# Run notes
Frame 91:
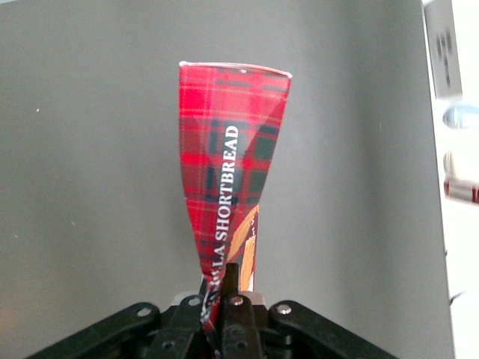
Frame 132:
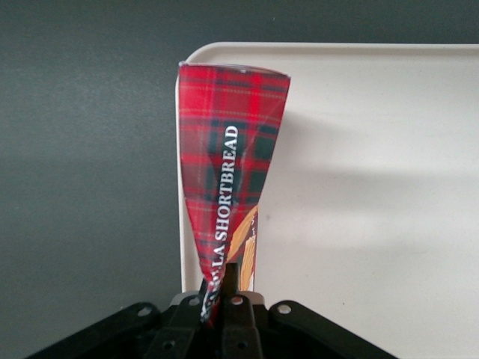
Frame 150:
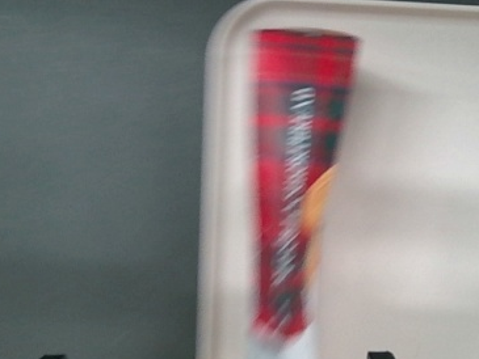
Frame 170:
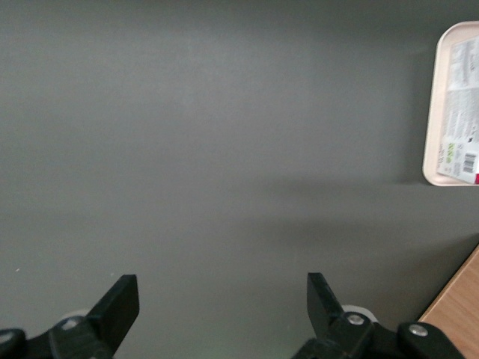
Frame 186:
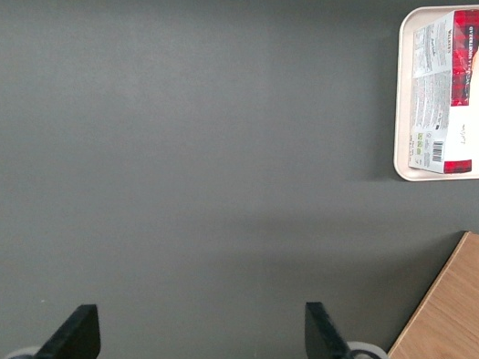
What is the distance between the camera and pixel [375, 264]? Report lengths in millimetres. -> 618
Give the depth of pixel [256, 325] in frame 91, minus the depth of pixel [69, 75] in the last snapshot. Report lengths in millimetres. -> -451
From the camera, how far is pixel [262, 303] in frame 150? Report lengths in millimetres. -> 205
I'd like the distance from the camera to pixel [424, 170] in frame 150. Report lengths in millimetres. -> 293
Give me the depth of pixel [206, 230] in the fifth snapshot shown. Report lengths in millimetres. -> 595
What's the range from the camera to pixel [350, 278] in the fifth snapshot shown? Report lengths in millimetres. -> 620
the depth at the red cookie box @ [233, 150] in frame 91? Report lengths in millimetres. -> 108
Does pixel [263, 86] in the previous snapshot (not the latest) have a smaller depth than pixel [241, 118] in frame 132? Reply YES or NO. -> NO.
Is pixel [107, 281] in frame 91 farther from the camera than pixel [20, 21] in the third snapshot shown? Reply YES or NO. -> YES.
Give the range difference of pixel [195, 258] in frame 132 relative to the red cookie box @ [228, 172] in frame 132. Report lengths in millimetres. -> 128
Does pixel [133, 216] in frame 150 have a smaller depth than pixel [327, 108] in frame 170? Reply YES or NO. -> YES.
